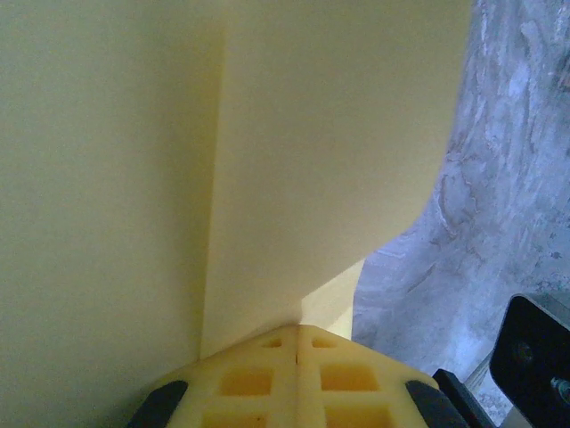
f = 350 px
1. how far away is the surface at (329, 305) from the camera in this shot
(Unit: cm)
10.0
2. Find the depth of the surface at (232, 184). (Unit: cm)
6.0
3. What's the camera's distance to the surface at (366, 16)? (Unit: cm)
6.8
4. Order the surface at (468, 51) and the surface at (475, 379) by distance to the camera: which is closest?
surface at (468, 51)
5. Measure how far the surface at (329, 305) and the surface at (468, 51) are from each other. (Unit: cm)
8.6
